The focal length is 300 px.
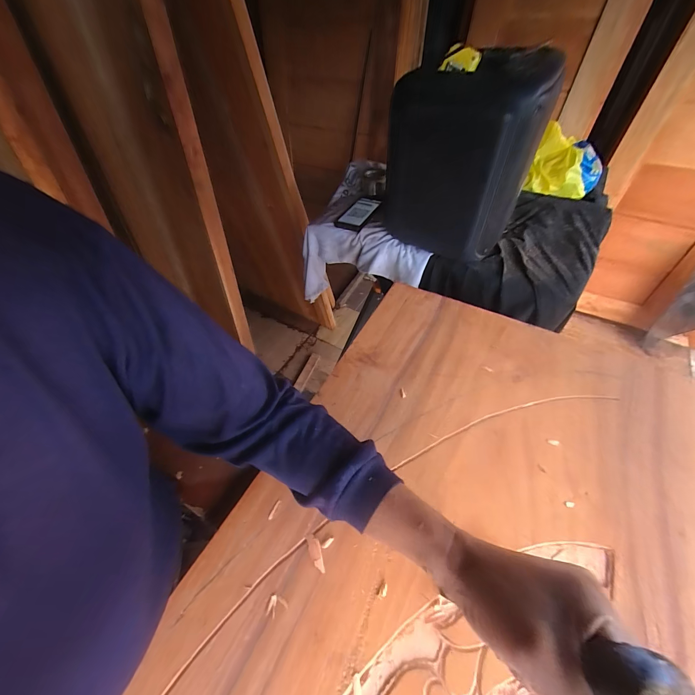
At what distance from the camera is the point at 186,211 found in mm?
646

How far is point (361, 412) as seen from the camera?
0.454 m

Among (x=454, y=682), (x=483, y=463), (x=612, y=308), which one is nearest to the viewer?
(x=454, y=682)

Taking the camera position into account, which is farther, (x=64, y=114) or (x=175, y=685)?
(x=64, y=114)

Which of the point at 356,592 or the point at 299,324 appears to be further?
the point at 299,324

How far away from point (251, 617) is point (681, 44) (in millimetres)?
1960

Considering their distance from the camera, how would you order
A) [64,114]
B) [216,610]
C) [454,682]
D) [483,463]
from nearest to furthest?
[454,682] → [216,610] → [483,463] → [64,114]

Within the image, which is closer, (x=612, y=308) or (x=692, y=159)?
(x=692, y=159)

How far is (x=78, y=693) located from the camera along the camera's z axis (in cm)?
22.5

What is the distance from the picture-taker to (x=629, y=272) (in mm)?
1558

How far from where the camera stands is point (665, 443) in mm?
403

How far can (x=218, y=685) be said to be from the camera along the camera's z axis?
28.4 cm

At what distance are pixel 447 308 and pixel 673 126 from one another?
145.2 cm

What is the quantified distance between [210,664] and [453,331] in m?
0.534

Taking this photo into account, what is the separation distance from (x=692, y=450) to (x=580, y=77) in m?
1.531

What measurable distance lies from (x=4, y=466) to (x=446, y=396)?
1.495 feet

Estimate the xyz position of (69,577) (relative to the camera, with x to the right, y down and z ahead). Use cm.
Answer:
(-18.5, 15.3, 20.0)

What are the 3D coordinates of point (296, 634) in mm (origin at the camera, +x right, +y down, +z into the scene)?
(-52, 291, 305)

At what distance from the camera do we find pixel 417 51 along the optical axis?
147.6 cm

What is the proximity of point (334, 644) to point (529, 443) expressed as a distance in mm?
331

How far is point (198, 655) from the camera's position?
29.8 cm

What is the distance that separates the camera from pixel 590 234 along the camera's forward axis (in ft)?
2.254

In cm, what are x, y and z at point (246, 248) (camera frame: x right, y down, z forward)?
(-56.1, -54.6, 166.1)
